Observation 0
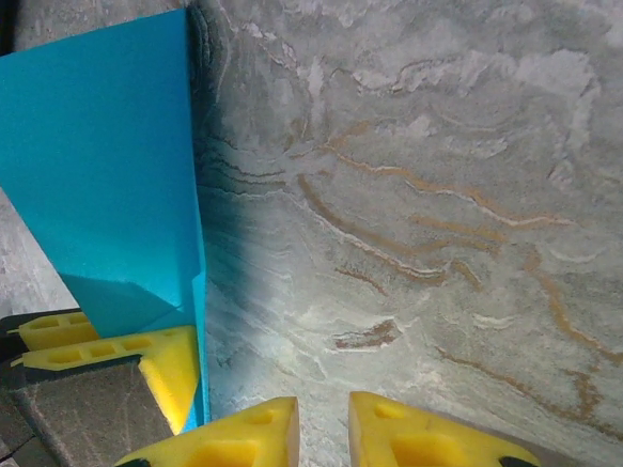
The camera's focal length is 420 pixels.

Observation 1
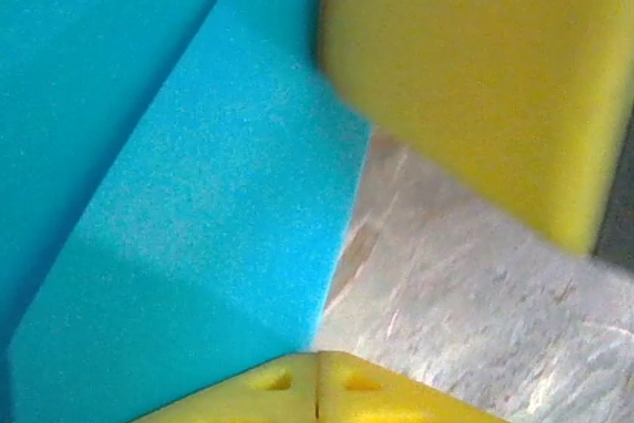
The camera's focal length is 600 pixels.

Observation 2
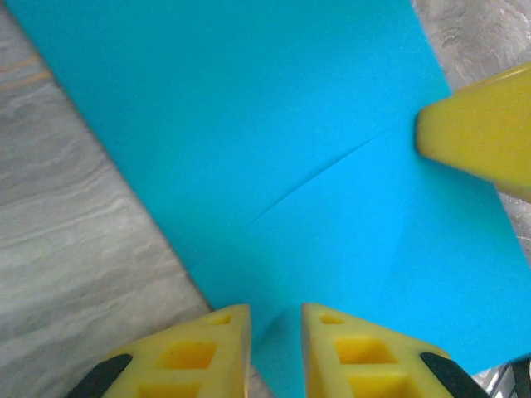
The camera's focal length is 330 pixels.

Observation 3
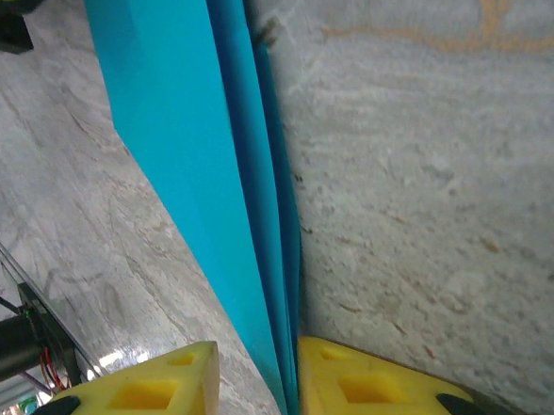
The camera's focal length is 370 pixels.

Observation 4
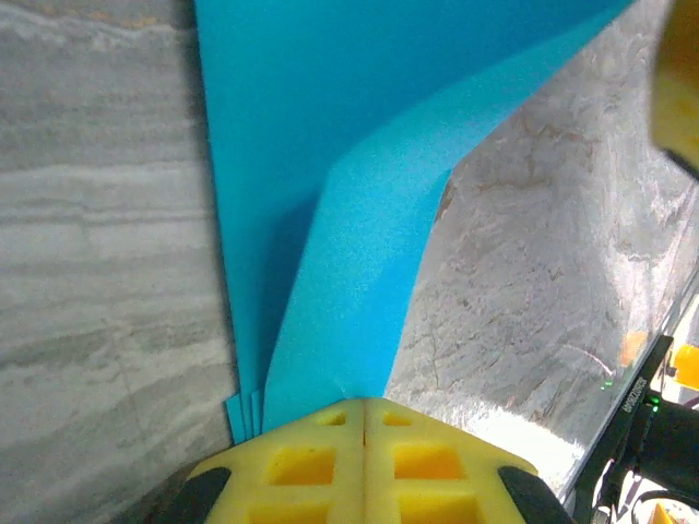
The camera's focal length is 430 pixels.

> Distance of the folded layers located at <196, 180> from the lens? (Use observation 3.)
about 112 mm
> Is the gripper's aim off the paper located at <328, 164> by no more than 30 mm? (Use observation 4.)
no
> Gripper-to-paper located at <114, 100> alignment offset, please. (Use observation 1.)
22 mm to the left, 50 mm up
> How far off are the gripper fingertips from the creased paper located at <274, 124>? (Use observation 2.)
about 56 mm
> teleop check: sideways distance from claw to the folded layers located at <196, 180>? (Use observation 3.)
18 mm to the left
